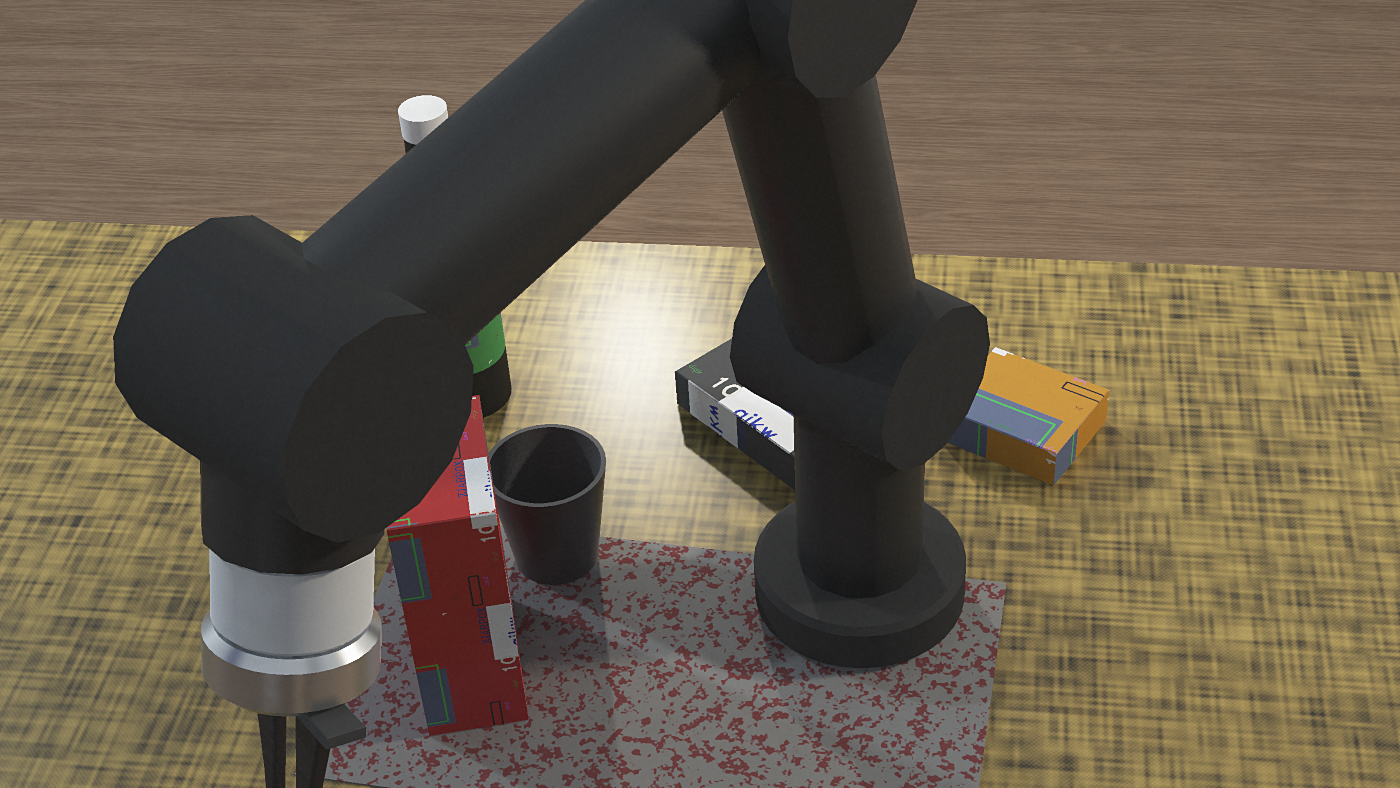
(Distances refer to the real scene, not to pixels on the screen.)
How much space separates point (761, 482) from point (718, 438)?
0.053 m

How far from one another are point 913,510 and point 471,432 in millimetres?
256

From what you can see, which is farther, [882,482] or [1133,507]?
[1133,507]

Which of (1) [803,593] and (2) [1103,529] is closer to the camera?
(1) [803,593]

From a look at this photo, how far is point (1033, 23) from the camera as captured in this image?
3.022m

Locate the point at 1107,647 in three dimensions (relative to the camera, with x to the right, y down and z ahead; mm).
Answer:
(240, 150, 1199)

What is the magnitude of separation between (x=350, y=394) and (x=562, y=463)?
20.17 inches

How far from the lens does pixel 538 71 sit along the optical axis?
0.834 meters

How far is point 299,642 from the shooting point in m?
0.824

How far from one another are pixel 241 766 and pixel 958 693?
414 millimetres

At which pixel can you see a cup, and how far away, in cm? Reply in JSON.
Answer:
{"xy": [547, 477], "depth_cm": 127.5}

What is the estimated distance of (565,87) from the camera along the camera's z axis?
828 mm

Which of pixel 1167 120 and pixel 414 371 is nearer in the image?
pixel 414 371

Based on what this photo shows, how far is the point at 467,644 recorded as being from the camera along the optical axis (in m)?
1.128

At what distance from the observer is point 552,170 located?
2.688 ft

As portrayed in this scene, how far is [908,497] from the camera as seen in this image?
45.38 inches

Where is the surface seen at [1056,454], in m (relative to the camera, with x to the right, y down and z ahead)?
(0.226, 0.038, 1.288)

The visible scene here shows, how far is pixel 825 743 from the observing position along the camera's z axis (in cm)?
115.3
